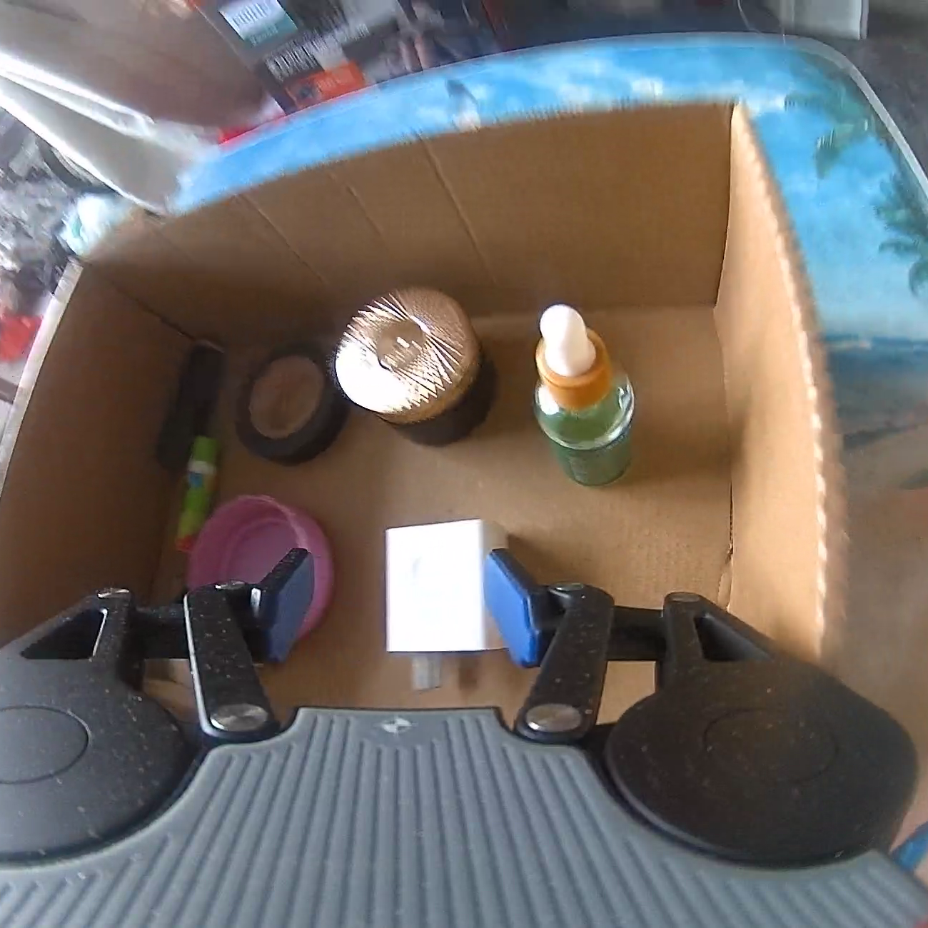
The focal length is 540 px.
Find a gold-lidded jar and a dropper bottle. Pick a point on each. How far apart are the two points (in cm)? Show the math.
Gold-lidded jar: at (410, 362), depth ≈ 21.4 cm
Dropper bottle: at (585, 400), depth ≈ 15.1 cm
Difference in the image plane ≈ 5.4 cm
Depth difference = 21.4 - 15.1 = 6.3 cm
Straight-line distance = √(difference in the image plane² + depth difference²) = √(5.4² + 6.3²) = 8.3 cm
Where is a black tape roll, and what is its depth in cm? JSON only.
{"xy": [291, 410], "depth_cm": 27.8}
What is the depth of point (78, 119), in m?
0.967
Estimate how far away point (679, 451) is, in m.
0.200
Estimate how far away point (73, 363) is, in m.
0.228
